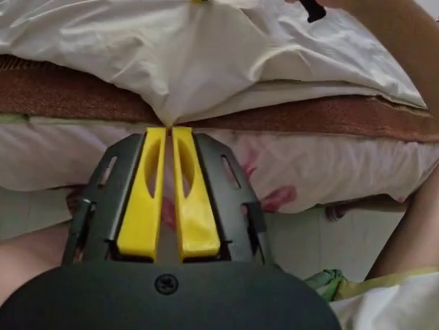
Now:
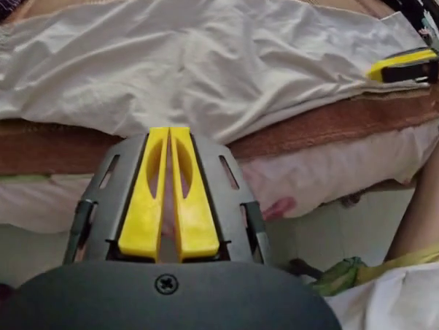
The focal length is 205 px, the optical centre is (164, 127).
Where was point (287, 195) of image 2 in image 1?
[290, 184]
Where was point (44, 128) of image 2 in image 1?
[35, 68]
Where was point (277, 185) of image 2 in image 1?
[282, 170]
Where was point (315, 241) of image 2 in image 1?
[295, 249]
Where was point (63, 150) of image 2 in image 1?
[50, 92]
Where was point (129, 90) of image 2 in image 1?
[138, 37]
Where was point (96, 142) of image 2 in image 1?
[90, 88]
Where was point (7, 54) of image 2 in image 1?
out of view
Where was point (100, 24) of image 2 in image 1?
out of view
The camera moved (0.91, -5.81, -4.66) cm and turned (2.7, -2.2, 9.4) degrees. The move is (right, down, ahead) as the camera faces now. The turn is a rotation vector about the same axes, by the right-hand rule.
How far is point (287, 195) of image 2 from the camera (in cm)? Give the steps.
In image 1: (290, 184)
Lens distortion: too large to triangulate
Depth ~ 37.9 cm
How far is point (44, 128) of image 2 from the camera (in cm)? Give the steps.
In image 1: (35, 68)
Lens distortion: too large to triangulate
Depth ~ 40.2 cm
